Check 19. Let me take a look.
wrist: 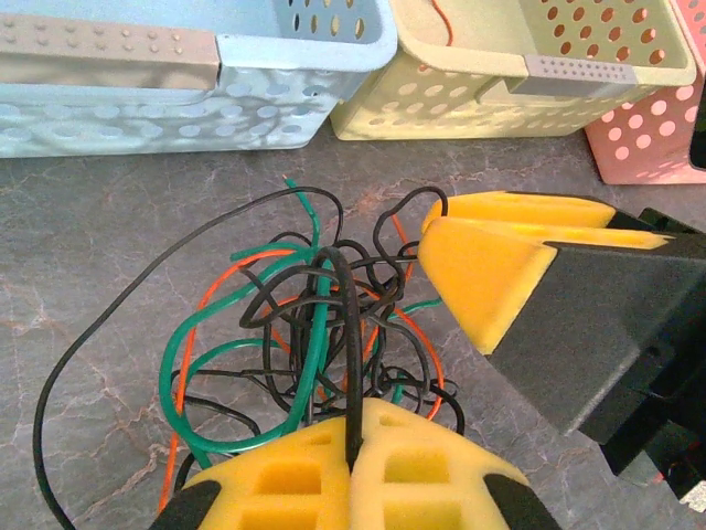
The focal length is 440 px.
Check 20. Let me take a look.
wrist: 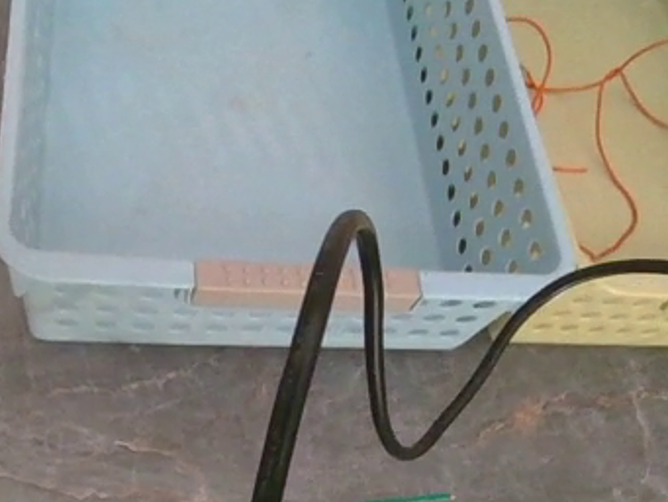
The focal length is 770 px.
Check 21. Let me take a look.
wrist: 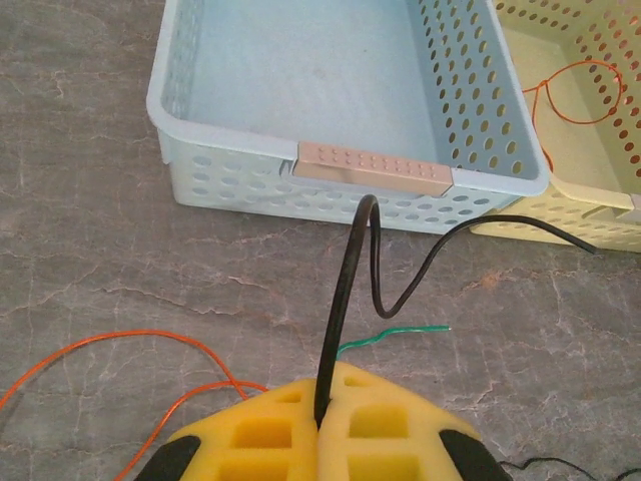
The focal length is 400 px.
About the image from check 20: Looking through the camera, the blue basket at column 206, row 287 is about 24.7 cm away.
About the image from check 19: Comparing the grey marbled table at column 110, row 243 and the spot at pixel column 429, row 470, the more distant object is the grey marbled table at column 110, row 243.
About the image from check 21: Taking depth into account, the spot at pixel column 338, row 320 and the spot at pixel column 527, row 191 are 17.3 cm apart.
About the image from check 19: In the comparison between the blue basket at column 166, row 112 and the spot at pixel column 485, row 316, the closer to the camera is the spot at pixel column 485, row 316.
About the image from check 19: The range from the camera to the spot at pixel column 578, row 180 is 31.0 cm.
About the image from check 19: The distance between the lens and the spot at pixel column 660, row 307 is 10.3 cm.
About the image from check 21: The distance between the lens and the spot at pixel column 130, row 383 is 19.2 cm.
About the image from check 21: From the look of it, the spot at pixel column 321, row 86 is 31.0 cm from the camera.
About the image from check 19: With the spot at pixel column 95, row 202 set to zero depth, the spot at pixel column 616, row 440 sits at -5.7 cm.
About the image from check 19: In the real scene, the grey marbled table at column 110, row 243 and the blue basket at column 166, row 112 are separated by 6.0 cm, point to point.
